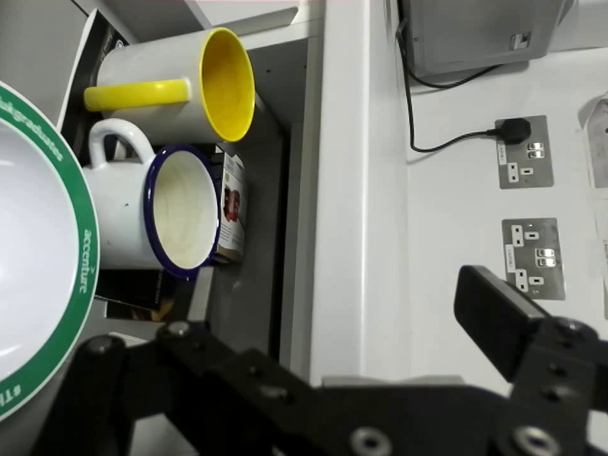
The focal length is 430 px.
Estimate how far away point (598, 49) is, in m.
0.821
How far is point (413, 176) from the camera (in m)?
0.877
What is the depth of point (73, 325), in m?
0.253
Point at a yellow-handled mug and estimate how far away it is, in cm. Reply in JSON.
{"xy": [173, 81], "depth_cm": 28.3}
